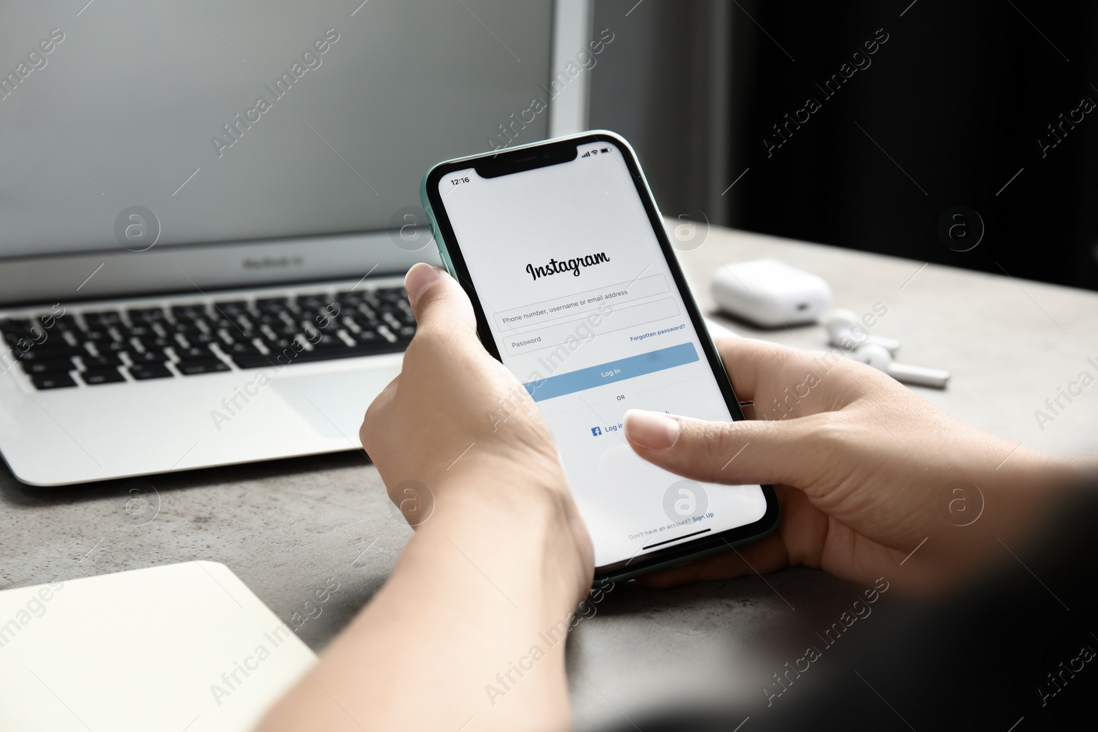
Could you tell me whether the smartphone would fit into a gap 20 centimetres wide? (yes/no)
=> Yes.
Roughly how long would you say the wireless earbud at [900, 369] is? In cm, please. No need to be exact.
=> 4
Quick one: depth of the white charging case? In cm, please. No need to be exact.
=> 57
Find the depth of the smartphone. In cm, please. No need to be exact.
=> 40
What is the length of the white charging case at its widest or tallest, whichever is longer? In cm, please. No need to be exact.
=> 5
